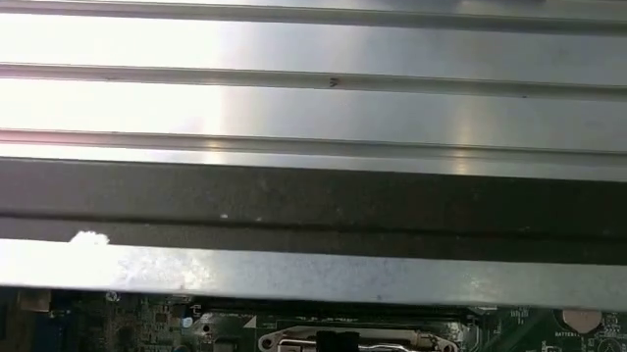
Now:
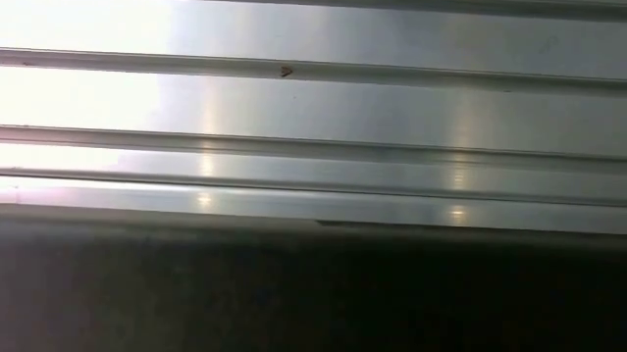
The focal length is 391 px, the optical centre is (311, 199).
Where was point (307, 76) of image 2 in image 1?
[354, 86]
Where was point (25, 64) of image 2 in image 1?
[114, 78]
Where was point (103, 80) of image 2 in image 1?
[180, 91]
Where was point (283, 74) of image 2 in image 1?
[331, 84]
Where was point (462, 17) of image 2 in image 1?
[486, 34]
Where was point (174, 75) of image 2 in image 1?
[240, 86]
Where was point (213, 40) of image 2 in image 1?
[274, 56]
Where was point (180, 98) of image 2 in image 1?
[246, 106]
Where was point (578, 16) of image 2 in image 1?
[585, 32]
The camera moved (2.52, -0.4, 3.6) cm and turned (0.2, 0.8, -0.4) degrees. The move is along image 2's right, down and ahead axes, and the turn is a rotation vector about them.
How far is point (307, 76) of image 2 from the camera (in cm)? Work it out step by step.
In image 1: (354, 86)
Lens distortion: small
Corrected for the turn = (354, 86) rotated by (-0.2, -0.8, 0.4) degrees = (349, 88)
Shift in x = 349 − 307 = 42 px
Pixels from centre = 349 − 311 = 38 px
Depth = (focal length × move right − pixels from centre × move ahead) ÷ shift = (391 × 2.52 − 38 × 3.6) ÷ 42 = (985.32 − 136.8) ÷ 42 = 848.52 ÷ 42 = 20.2 cm
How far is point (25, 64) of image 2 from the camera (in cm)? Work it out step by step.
In image 1: (114, 78)
Lens distortion: small
Corrected for the turn = (114, 78) rotated by (-0.2, -0.8, 0.4) degrees = (108, 77)
Shift in x = 108 − 25 = 83 px
Pixels from centre = 108 − 311 = -203 px
Depth = (focal length × move right − pixels from centre × move ahead) ÷ shift = (391 × 2.52 − (-203) × 3.6) ÷ 83 = (985.32 − (-730.8)) ÷ 83 = 1716.12 ÷ 83 = 20.7 cm
